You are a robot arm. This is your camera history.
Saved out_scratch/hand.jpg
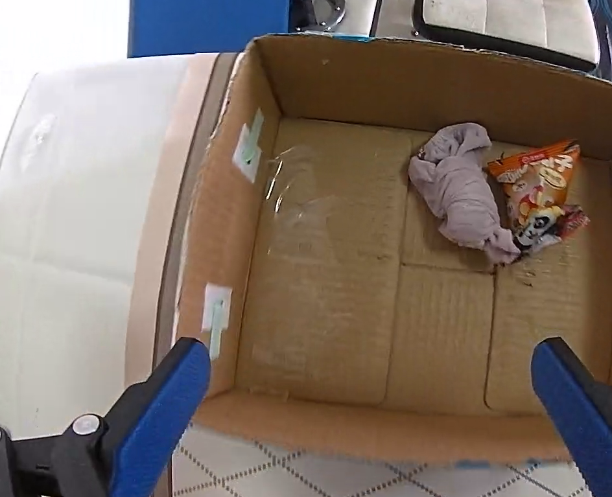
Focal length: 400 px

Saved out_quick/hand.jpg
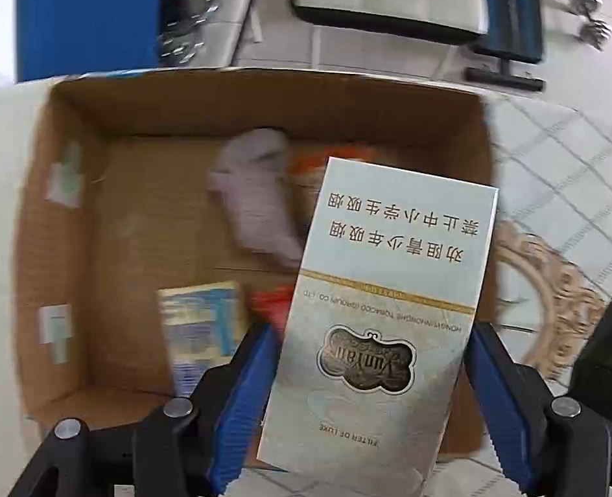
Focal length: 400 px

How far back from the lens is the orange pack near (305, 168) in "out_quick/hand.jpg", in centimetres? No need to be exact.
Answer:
34
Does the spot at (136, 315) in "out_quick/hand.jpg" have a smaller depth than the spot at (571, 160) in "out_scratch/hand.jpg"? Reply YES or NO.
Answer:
NO
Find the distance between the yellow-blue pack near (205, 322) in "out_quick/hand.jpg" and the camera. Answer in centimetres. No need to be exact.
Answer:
29
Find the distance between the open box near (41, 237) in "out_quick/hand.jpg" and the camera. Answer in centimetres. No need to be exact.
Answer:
26
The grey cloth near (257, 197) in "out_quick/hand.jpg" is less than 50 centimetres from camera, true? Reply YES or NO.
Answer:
YES
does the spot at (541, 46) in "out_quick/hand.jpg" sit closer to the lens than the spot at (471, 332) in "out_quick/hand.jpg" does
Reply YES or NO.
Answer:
NO
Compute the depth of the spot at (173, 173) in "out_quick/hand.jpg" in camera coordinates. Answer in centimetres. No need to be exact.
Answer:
34
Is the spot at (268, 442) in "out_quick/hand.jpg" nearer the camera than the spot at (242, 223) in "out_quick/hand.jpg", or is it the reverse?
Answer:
spot at (268, 442) in "out_quick/hand.jpg"
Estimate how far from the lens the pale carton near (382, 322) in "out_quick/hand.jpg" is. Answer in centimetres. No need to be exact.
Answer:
10
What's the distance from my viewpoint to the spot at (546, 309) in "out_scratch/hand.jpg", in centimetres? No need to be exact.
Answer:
28
